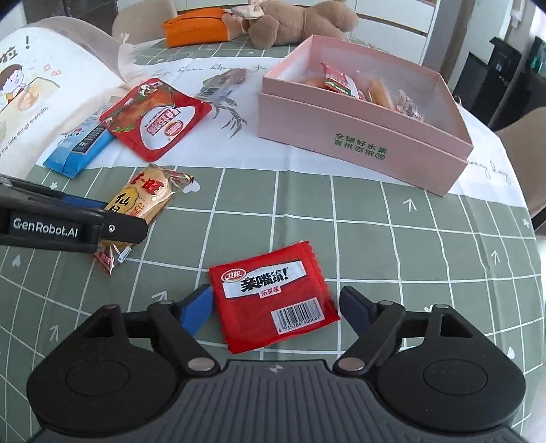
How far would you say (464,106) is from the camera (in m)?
1.49

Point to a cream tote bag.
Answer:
[41,91]

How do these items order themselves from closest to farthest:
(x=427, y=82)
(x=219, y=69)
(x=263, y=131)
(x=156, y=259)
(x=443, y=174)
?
(x=156, y=259)
(x=443, y=174)
(x=263, y=131)
(x=427, y=82)
(x=219, y=69)

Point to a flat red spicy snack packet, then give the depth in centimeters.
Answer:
(273, 300), 15.1 centimeters

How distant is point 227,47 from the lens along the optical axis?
1.340 feet

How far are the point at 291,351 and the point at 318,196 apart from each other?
0.401 ft

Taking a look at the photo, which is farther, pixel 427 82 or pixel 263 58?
pixel 263 58

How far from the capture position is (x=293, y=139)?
0.754 feet

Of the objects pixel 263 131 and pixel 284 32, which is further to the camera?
pixel 284 32

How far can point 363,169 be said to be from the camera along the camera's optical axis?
22.5 centimetres

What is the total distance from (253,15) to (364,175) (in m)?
0.38

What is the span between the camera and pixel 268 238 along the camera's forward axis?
183mm

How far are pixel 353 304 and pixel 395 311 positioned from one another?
3.0cm

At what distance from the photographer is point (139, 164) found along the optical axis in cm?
22.3

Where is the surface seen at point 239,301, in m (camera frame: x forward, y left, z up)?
(0.150, 0.022, -0.044)

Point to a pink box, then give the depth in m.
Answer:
(358, 136), 0.200 m

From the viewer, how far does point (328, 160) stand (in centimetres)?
22.9

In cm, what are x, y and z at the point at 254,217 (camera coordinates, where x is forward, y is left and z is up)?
(19.2, 1.6, 0.9)

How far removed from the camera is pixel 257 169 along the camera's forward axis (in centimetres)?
22.0

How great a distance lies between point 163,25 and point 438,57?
124.70 inches
